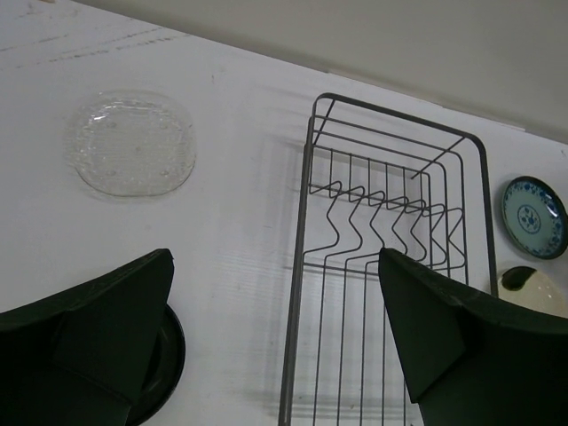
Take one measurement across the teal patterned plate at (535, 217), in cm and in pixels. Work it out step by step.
Actual span ~ 14.9 cm
Edge pixels: (521, 176), (548, 258)
Span in the image = sqrt((548 - 521)**2 + (258 - 176)**2) = 86 px
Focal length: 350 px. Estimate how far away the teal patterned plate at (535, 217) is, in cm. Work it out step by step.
Distance = focal length * actual span / span in the image = 350 * 14.9 / 86 = 60.6 cm
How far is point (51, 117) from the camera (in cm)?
42.1
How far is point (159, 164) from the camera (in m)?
0.445
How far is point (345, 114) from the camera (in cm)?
55.2
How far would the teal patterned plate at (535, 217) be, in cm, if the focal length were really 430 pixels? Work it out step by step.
Distance = focal length * actual span / span in the image = 430 * 14.9 / 86 = 74.5 cm
